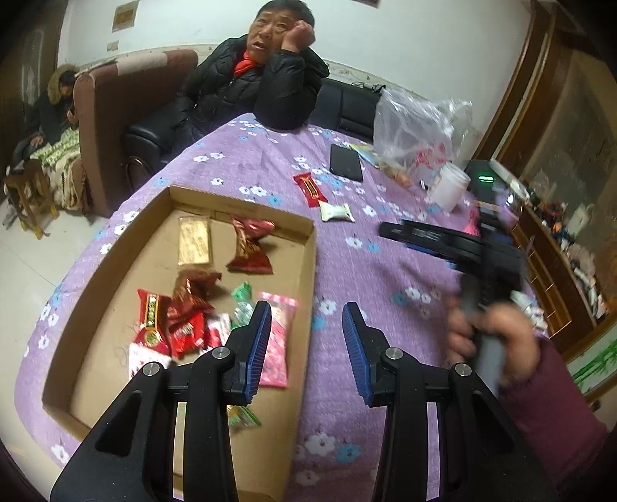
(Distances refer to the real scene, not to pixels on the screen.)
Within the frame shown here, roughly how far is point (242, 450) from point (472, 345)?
216 mm

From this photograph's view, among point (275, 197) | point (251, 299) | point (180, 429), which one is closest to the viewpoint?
point (180, 429)

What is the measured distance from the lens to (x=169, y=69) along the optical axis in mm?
964

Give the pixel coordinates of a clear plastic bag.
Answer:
(417, 128)

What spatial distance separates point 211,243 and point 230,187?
12.3 centimetres

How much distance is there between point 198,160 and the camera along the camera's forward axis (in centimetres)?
36.7

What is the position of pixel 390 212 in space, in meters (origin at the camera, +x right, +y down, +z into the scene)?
(0.160, -0.076, 0.426)

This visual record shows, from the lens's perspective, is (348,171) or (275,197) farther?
(348,171)

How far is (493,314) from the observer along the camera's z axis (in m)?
0.147

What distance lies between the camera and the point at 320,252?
1.035ft

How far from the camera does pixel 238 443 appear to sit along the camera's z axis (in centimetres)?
14.0

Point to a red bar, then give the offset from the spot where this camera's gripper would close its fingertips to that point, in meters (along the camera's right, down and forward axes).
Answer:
(309, 186), offset (0.007, -0.144, 0.255)

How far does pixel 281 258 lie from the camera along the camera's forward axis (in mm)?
287

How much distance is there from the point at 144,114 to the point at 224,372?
1.548 meters

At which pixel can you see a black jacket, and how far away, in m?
(251, 85), 0.555 m

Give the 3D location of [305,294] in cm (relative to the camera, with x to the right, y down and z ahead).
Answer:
(0.0, 4.1, 23.2)

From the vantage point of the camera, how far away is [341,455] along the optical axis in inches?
6.00

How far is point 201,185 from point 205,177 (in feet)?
0.077

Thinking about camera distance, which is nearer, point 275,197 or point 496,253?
point 496,253

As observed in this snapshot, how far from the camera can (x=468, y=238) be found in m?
0.157

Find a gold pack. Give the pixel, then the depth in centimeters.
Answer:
(194,245), 24.7 centimeters

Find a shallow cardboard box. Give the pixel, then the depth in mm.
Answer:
(309, 263), 262 mm

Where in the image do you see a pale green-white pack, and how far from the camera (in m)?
(336,211), 0.364 m
